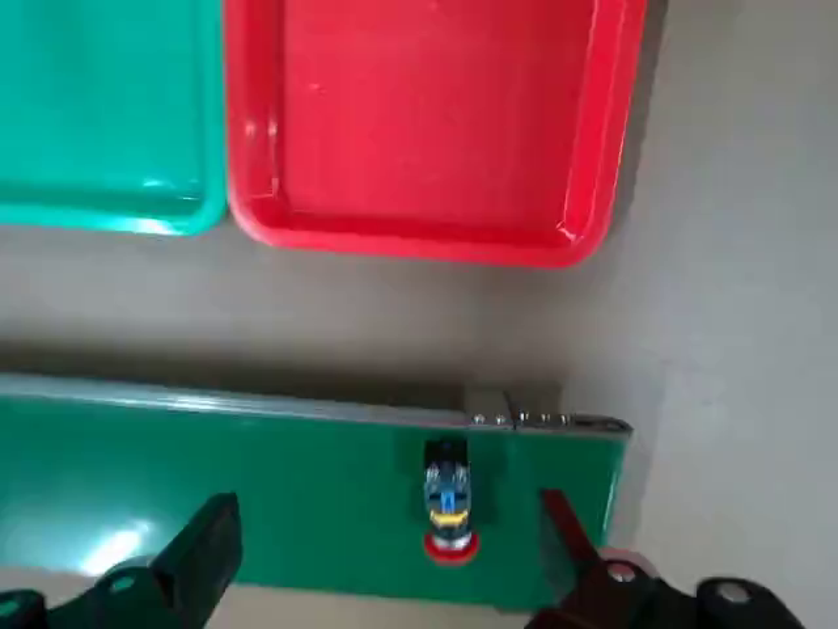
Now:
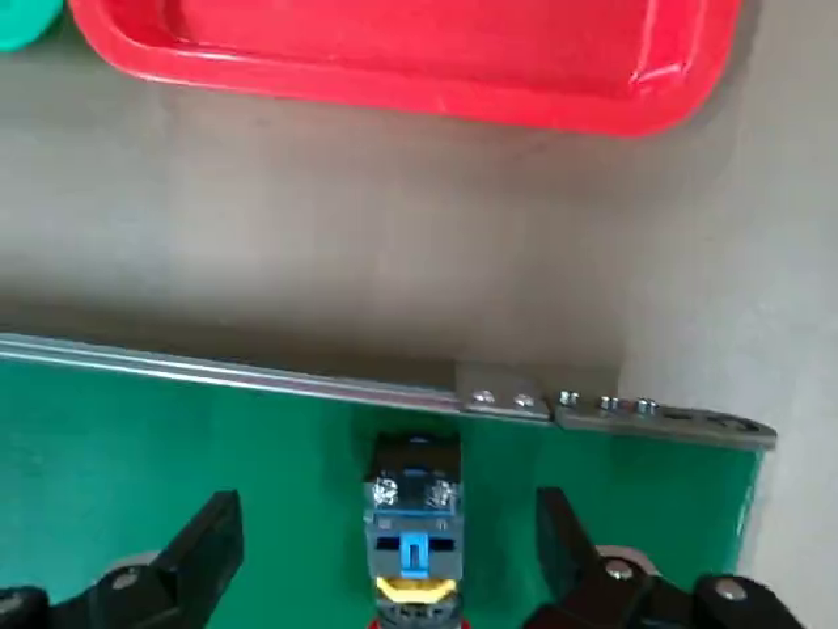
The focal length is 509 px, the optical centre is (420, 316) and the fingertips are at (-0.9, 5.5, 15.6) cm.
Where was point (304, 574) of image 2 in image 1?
[389, 512]
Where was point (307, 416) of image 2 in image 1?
[385, 434]
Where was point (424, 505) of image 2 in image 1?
[452, 479]
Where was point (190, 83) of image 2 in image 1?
[299, 247]
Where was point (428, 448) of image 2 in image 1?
[452, 449]
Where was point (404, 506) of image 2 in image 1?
[442, 480]
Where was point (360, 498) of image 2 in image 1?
[420, 476]
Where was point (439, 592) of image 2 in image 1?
[460, 517]
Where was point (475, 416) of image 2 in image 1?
[475, 429]
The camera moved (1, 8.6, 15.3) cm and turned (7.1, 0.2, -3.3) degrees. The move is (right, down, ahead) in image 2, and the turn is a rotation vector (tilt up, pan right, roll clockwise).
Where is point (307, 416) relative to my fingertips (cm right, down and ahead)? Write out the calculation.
In image 1: (385, 434)
Lens distortion: small
Without the rotation = (385, 434) rotated by (-7.1, -0.2, 3.3) degrees = (373, 500)
Shift in y = 500 − 416 = 84 px
Pixels from centre = 500 − 316 = 184 px
Depth = (focal length × move down − pixels from centre × move ahead) ÷ shift = (509 × 8.6 − 184 × 15.3) ÷ 84 = (4377.4 − 2815.2) ÷ 84 = 1562.2 ÷ 84 = 18.6 cm
Right of the camera = (x − centre x) × depth ÷ focal length = (307 − 420) × 18.6 ÷ 509 = -4.1 cm
Down from the camera = (y − centre y) × depth ÷ focal length = (416 − 316) × 18.6 ÷ 509 = 3.7 cm
Offset = (right, down, depth) − fingertips = (-4.1, 3.7, 18.6) − (-0.9, 5.5, 15.6) = (-3.2, -1.8, 3.0) cm
Between the fingers? no
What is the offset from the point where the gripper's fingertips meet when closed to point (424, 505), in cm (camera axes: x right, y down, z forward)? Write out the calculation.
In image 1: (452, 479)
Lens distortion: small
Without the rotation = (452, 479) rotated by (-7.1, -0.2, 3.3) degrees = (440, 553)
Shift in y = 553 − 505 = 48 px
Pixels from centre = 553 − 316 = 237 px
Depth = (focal length × move down − pixels from centre × move ahead) ÷ shift = (509 × 8.6 − 237 × 15.3) ÷ 48 = (4377.4 − 3626.1) ÷ 48 = 751.3 ÷ 48 = 15.7 cm
Right of the camera = (x − centre x) × depth ÷ focal length = (424 − 420) × 15.7 ÷ 509 = 0.1 cm
Down from the camera = (y − centre y) × depth ÷ focal length = (505 − 316) × 15.7 ÷ 509 = 5.8 cm
Offset = (right, down, depth) − fingertips = (0.1, 5.8, 15.7) − (-0.9, 5.5, 15.6) = (1.0, 0.3, 0.1) cm
Between the fingers? yes
